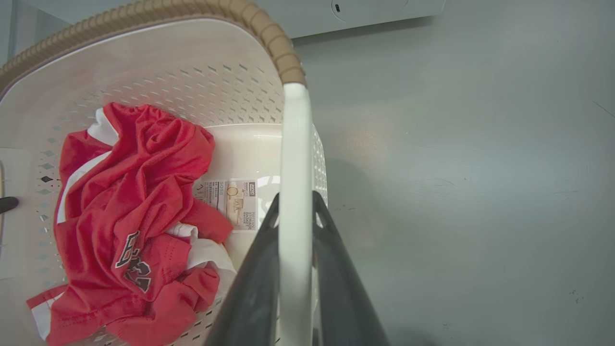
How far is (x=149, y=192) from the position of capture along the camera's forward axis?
193 millimetres

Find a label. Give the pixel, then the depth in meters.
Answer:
[231,201], 0.250 meters

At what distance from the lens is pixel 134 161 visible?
0.19 meters

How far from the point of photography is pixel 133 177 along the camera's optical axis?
7.57 inches

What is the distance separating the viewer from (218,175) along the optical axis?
25.0 centimetres

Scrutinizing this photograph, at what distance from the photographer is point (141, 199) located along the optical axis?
19.0 centimetres

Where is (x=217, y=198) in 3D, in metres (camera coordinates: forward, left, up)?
(0.250, 0.095, -0.008)

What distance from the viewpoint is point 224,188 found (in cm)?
25.0

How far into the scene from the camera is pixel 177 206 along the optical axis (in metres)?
0.20

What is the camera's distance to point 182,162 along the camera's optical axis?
21.0cm
